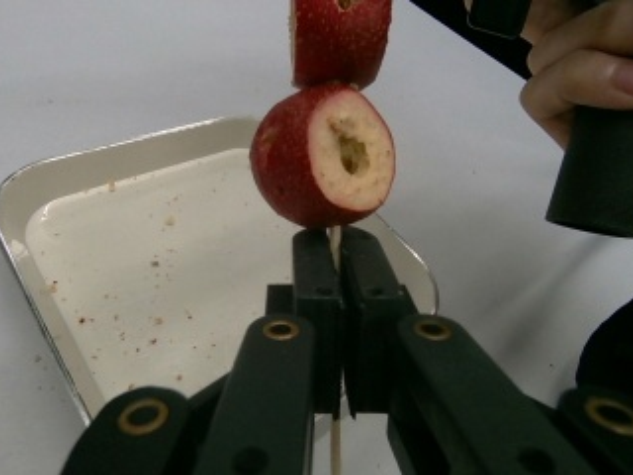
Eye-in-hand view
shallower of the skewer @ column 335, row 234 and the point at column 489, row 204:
The skewer @ column 335, row 234
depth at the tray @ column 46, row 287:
15.6 centimetres
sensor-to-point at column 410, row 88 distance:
36.3 centimetres
